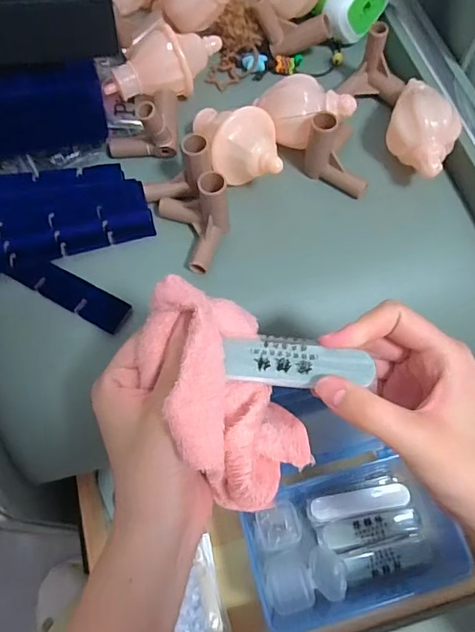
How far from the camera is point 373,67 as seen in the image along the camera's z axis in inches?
16.15

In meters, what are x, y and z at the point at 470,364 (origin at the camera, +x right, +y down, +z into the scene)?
(0.112, 0.023, 0.241)

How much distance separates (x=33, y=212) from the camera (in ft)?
1.179

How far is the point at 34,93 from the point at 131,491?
279mm

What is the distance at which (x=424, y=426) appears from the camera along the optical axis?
224 mm

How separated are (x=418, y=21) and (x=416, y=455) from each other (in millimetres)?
389

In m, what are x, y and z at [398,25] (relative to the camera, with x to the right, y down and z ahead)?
(0.138, -0.250, 0.433)

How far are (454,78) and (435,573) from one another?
15.98 inches

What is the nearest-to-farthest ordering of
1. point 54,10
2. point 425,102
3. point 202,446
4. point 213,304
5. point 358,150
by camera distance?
point 202,446 < point 213,304 < point 54,10 < point 425,102 < point 358,150

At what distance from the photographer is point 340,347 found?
0.240m

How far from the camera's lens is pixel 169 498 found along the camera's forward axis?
0.235 metres

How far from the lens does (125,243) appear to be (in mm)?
369

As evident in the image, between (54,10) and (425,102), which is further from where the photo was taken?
(425,102)

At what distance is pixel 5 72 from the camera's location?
336 millimetres

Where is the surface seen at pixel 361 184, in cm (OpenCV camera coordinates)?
(9.2, -9.8, 37.4)

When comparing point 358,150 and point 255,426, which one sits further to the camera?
point 358,150

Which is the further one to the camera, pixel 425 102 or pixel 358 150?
pixel 358 150

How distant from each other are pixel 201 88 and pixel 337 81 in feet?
0.384

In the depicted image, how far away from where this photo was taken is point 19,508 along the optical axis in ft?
1.211

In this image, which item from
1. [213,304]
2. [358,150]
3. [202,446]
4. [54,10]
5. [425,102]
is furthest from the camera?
[358,150]

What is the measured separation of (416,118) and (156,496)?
30.4 cm

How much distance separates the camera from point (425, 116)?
1.164 ft

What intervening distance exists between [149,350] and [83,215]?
160 mm
